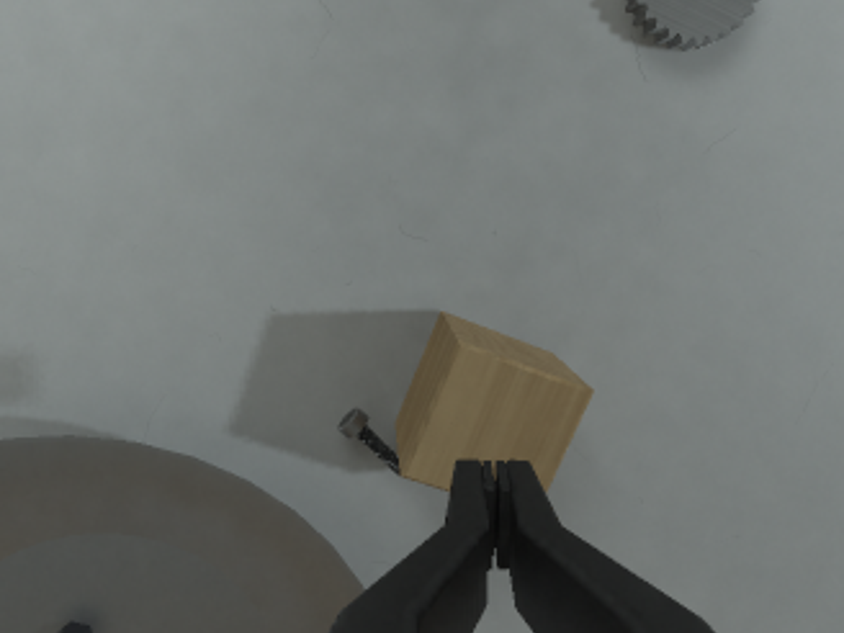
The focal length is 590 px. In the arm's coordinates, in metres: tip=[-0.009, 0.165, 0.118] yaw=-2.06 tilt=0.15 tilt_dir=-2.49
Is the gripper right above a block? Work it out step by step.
Block: pixel (487, 405)
Going straight down, the gripper lands at: (455, 402)
Gap right in the picture ≈ 0.010 m
Gap up in the picture ≈ -0.002 m
Picture right, in the arm's axes = (cos(yaw), sin(yaw)) = (cos(-2.06), sin(-2.06)) = (-0.470, -0.883)
Picture up, in the arm's axes = (-sin(yaw), cos(yaw)) = (0.883, -0.470)
Move = gap right * picture right + gap up * picture up = 0.010 * (-0.470, -0.883) + (-0.002) * (0.883, -0.470) = (-0.006, -0.008) m
New position = tip + move = (-0.009, 0.165) + (-0.006, -0.008) = (-0.015, 0.157) m
Distance to move = sqrt((-0.006)^2 + (-0.008)^2) = 0.010 m
Lined up (within 0.02 m)? 0.010 < 0.02, so yes
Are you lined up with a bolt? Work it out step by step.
Bolt: pixel (358, 425)
Going straight down, the gripper lands at: (455, 402)
Gap right in the picture ≈ -0.031 m
Gap up in the picture ≈ -0.022 m
Picture right, in the arm's axes = (cos(yaw), sin(yaw)) = (cos(-2.06), sin(-2.06)) = (-0.470, -0.883)
Picture up, in the arm's axes = (-sin(yaw), cos(yaw)) = (0.883, -0.470)
Move = gap right * picture right + gap up * picture up = -0.031 * (-0.470, -0.883) + (-0.022) * (0.883, -0.470) = (-0.005, 0.038) m
New position = tip + move = (-0.009, 0.165) + (-0.005, 0.038) = (-0.014, 0.203) m
Distance to move = sqrt((-0.005)^2 + 0.038^2) = 0.038 m
Lined up (within 0.02 m)? 0.038 >= 0.02, so no
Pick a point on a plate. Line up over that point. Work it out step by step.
Plate: pixel (50, 557)
Going straight down, the gripper lands at: (455, 402)
Gap right in the picture ≈ -0.151 m
Gap up in the picture ≈ -0.075 m
Picture right, in the arm's axes = (cos(yaw), sin(yaw)) = (cos(-2.06), sin(-2.06)) = (-0.470, -0.883)
Picture up, in the arm's axes = (-sin(yaw), cos(yaw)) = (0.883, -0.470)
Move = gap right * picture right + gap up * picture up = -0.151 * (-0.470, -0.883) + (-0.075) * (0.883, -0.470) = (0.005, 0.169) m
New position = tip + move = (-0.009, 0.165) + (0.005, 0.169) = (-0.004, 0.334) m
Distance to move = sqrt(0.005^2 + 0.169^2) = 0.169 m
Already lined up (within 0.02 m)? 0.169 >= 0.02, so no
